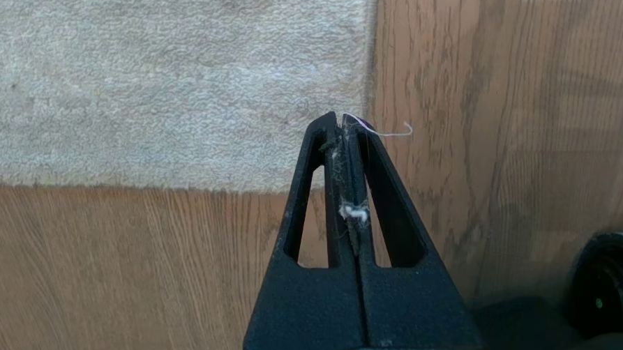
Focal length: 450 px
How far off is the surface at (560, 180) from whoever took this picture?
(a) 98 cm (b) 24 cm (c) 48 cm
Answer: c
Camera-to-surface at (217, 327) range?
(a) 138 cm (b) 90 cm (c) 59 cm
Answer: c
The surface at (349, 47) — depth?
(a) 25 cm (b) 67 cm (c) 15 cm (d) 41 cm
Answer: d
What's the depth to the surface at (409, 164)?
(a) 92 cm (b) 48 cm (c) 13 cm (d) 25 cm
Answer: b
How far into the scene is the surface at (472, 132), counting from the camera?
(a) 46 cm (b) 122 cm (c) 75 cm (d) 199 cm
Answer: a
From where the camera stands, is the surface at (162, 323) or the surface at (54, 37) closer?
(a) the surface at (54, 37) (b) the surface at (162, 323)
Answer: a
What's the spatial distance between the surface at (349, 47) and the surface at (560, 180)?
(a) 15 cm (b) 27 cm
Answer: b
